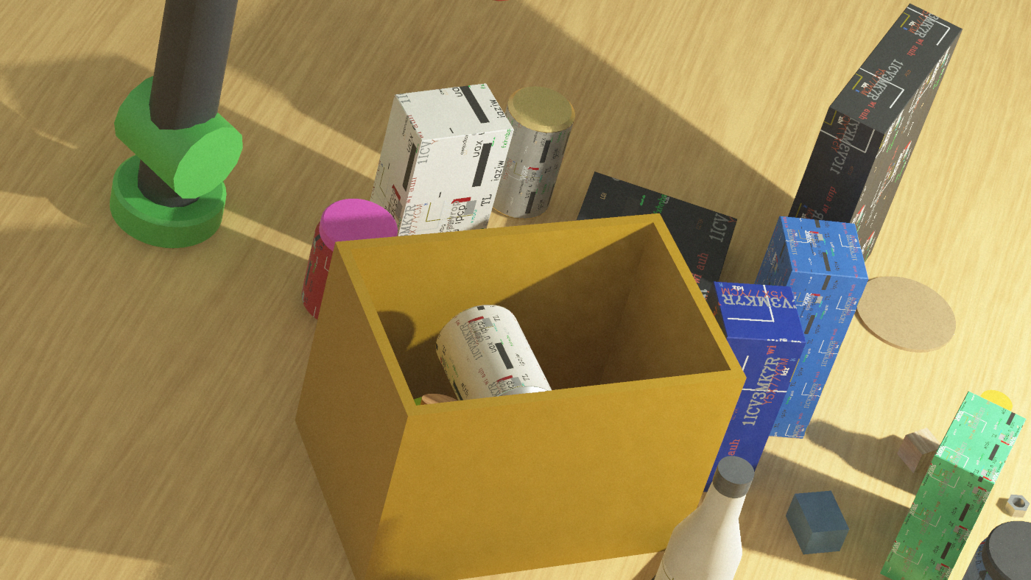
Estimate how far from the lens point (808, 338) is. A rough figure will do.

2.5 m

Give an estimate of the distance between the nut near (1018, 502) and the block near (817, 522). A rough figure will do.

0.2 m

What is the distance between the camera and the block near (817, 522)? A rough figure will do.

2.5 m

